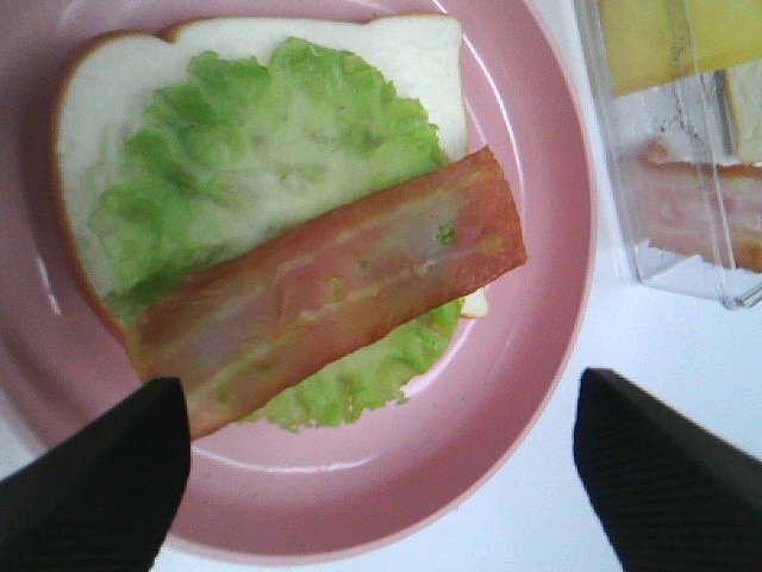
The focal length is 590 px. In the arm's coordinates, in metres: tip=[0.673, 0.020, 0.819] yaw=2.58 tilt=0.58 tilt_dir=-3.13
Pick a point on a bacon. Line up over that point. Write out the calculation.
Bacon: at (255, 322)
Spot straight below the gripper: (289, 362)
Error right in the picture: about -0.010 m
Error up in the picture: about 0.012 m
Picture right, in the arm's axes = (cos(yaw), sin(yaw)) = (cos(2.58), sin(2.58)) = (-0.846, 0.533)
Picture up, in the arm's axes = (-sin(yaw), cos(yaw)) = (-0.533, -0.846)
Move = error right * picture right + error up * picture up = -0.010 * (-0.846, 0.533) + 0.012 * (-0.533, -0.846) = (0.002, -0.015) m
New position = tip + move = (0.673, 0.020) + (0.002, -0.015) = (0.675, 0.005) m
Distance to move = sqrt(0.002^2 + (-0.015)^2) = 0.015 m
Lined up before moving (within 0.02 m)? 0.015 < 0.02, so yes
